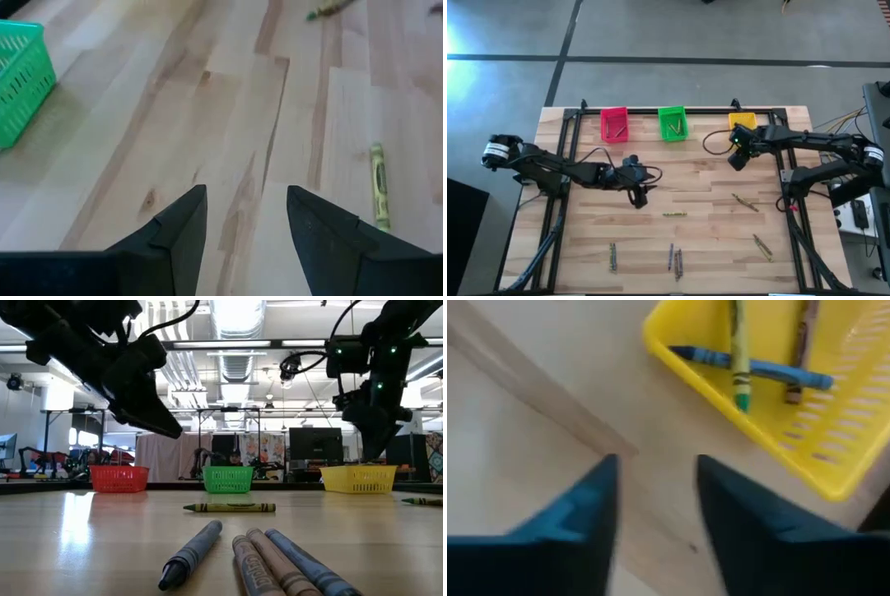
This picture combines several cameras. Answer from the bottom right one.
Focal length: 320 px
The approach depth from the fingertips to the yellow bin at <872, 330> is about 9.1 cm.
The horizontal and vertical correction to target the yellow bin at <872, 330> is 12.5 cm right and 3.8 cm up.
